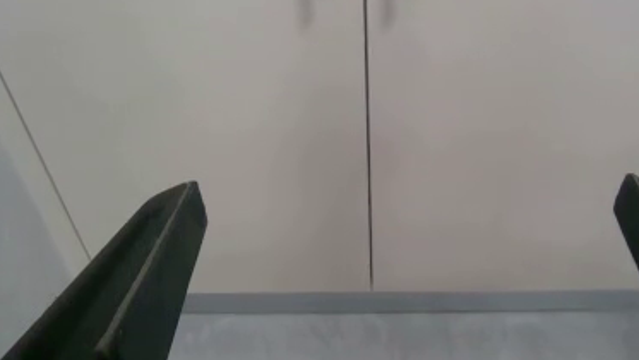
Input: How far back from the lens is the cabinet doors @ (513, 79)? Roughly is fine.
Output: 60 centimeters from the camera.
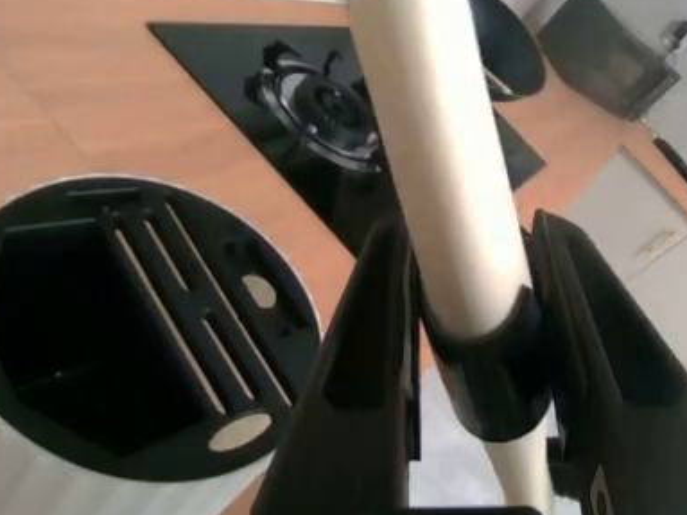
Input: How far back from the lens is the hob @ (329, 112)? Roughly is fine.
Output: 79 centimeters from the camera.
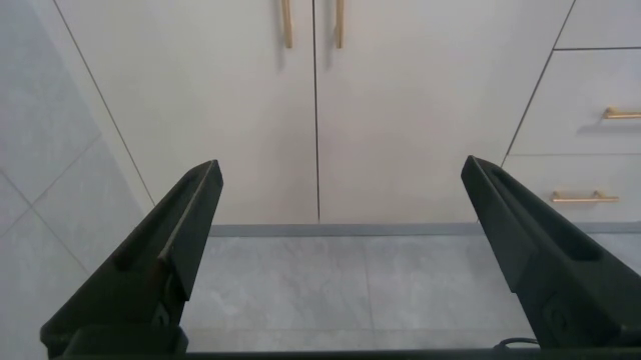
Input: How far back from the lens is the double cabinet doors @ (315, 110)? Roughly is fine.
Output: 63 centimeters from the camera.
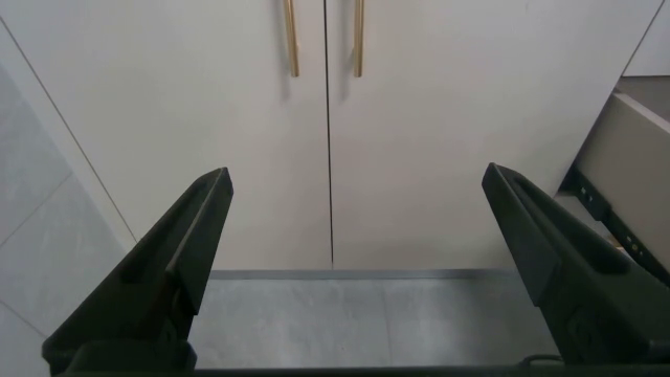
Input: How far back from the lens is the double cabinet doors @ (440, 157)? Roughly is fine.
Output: 56 centimeters from the camera.
